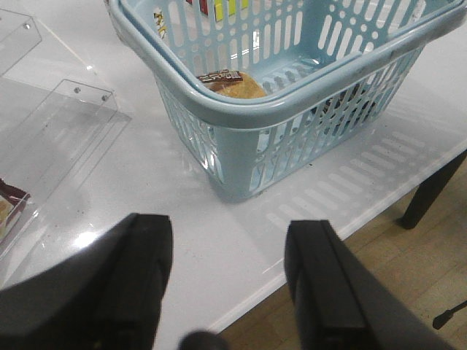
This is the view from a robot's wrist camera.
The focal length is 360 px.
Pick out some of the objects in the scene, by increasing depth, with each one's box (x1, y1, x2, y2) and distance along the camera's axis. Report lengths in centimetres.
1. light blue plastic basket: [109, 0, 467, 198], 27.7 cm
2. packaged snack: [153, 7, 167, 39], 38.4 cm
3. packaged snack: [0, 179, 30, 241], 38.6 cm
4. packaged snack: [198, 69, 266, 98], 45.3 cm
5. clear plastic container: [0, 78, 122, 260], 47.6 cm

